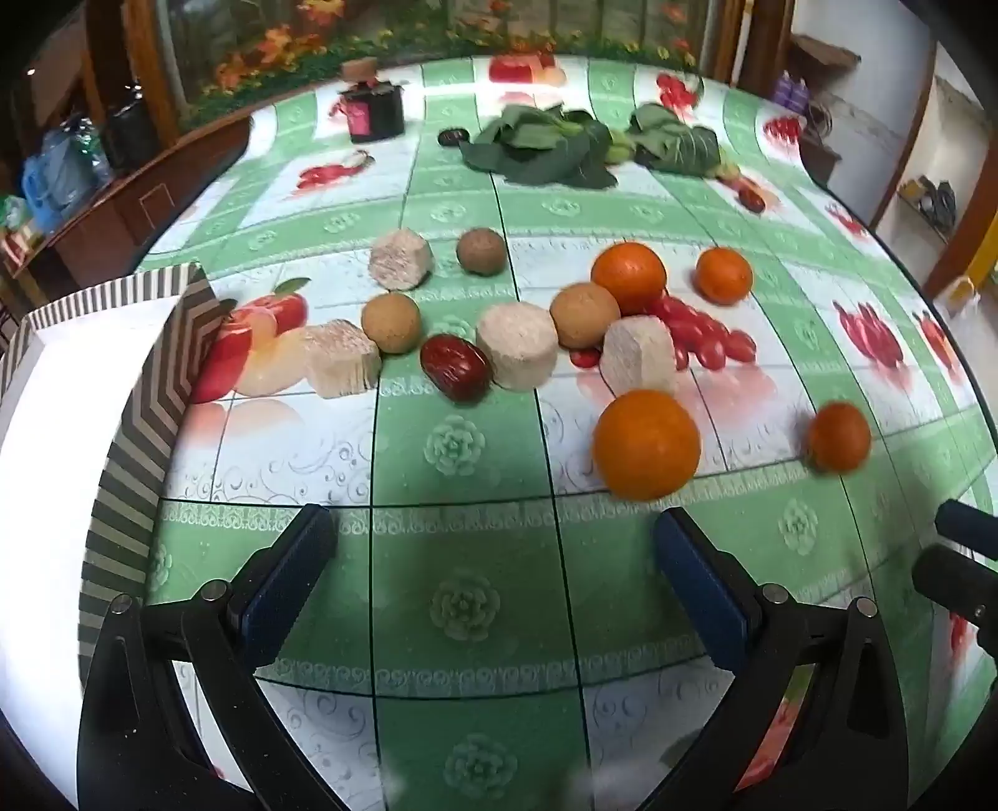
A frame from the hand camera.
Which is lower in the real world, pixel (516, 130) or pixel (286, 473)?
Pixel (286, 473)
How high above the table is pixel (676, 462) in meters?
Approx. 0.026 m
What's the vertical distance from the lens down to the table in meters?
Approx. 0.116 m
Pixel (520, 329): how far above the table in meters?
Approx. 0.018 m
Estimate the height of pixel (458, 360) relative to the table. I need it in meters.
Approx. 0.018 m
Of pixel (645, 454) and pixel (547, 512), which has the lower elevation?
Pixel (547, 512)
